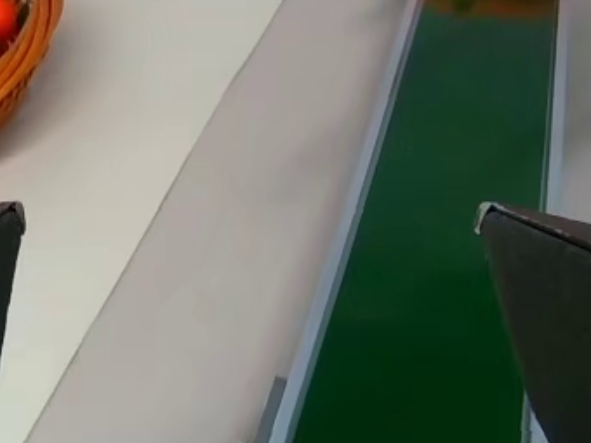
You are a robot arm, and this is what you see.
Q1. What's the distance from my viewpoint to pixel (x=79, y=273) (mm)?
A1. 372

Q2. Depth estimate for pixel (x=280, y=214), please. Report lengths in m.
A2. 0.398

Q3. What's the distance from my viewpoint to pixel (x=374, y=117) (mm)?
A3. 379

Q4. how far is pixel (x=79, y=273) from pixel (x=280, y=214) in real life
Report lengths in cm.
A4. 11.9

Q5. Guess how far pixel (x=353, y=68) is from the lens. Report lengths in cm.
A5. 47.8

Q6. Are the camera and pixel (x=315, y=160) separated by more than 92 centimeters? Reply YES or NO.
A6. NO.

